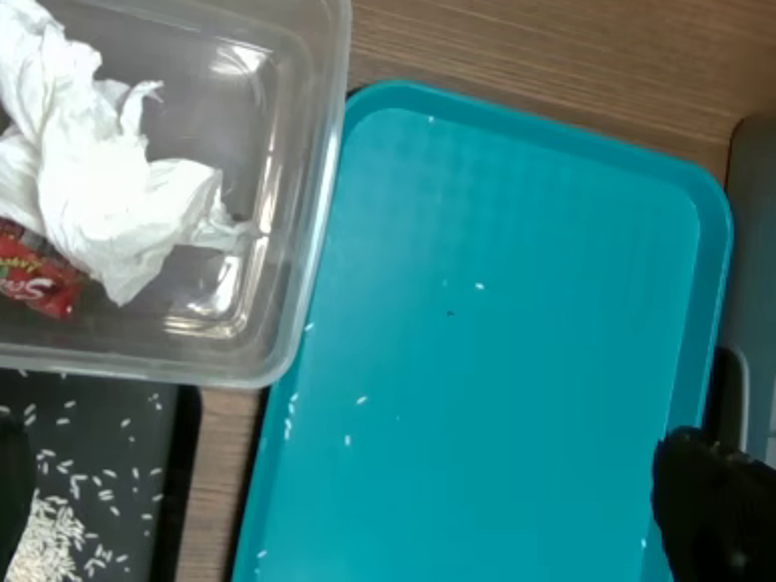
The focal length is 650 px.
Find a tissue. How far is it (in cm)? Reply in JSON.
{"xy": [61, 177], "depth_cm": 30.0}
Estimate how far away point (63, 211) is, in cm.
30.0
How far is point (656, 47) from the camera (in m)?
0.46
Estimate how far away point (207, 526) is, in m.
0.37
